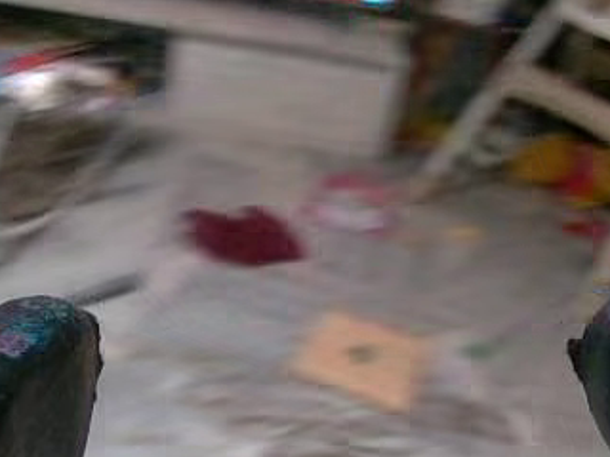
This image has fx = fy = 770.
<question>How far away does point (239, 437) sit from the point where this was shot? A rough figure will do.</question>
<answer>1.11 m</answer>
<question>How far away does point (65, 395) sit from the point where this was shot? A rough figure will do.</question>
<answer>0.08 m</answer>
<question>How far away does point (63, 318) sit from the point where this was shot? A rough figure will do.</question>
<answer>0.09 m</answer>
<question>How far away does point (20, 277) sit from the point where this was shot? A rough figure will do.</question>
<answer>1.33 m</answer>
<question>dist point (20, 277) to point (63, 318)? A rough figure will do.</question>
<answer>1.33 m</answer>
